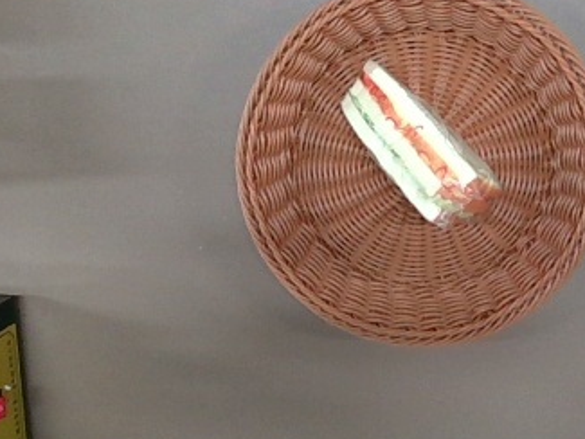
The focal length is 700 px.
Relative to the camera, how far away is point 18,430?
0.68 m

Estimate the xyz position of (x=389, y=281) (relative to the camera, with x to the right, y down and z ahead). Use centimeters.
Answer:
(8.6, 5.4, 60.5)

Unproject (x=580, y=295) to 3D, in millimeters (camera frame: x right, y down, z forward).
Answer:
(258, 69, 597)

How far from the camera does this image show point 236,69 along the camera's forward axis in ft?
2.00

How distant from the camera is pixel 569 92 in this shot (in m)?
0.52

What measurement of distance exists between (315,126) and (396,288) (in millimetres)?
155

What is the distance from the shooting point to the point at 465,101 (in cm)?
56.4

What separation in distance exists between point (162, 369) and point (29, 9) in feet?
1.10

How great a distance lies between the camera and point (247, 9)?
59.8cm

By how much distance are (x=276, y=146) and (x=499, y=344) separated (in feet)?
0.88

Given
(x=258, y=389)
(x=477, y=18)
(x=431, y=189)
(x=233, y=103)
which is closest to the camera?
(x=431, y=189)

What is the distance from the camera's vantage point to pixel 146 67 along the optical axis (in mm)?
622

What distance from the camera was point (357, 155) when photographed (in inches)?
23.30

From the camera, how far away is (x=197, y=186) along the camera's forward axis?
2.082 feet

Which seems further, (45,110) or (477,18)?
(45,110)

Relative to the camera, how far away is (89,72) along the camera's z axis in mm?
631

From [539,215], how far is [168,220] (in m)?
0.33

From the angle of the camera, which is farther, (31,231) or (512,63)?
(31,231)

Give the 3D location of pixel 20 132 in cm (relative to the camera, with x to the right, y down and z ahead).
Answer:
(-23.4, -7.6, 65.1)

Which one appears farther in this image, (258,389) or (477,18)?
(258,389)

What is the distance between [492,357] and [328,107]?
0.27m

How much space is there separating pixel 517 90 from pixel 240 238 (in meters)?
0.27

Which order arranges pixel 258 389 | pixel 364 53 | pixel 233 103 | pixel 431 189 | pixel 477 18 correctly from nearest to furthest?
pixel 431 189 → pixel 477 18 → pixel 364 53 → pixel 233 103 → pixel 258 389
